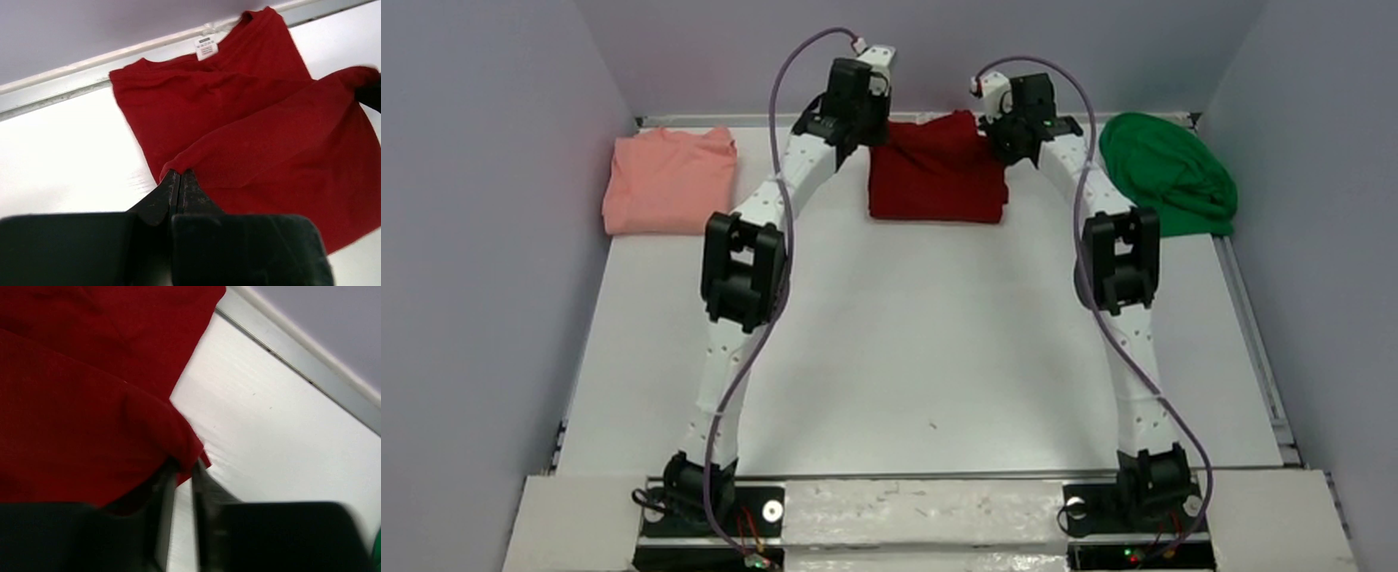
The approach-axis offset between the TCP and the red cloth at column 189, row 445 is 1 cm.
